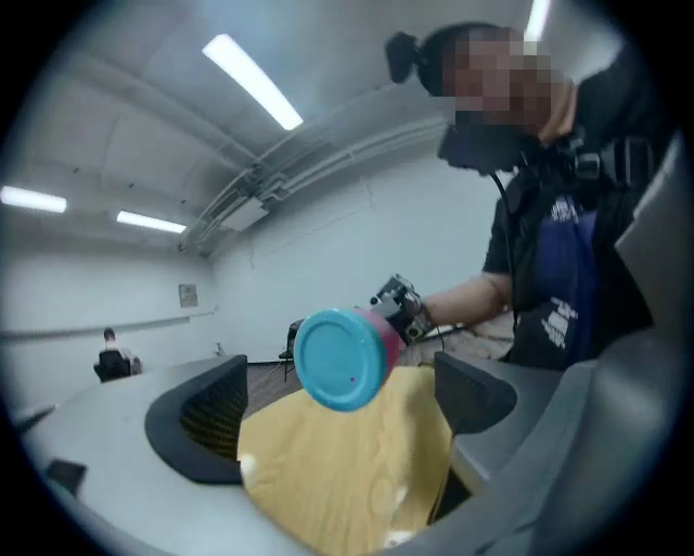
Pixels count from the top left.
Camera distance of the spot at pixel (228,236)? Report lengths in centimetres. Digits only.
446.7
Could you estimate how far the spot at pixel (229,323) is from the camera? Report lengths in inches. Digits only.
169.0
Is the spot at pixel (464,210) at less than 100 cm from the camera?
No
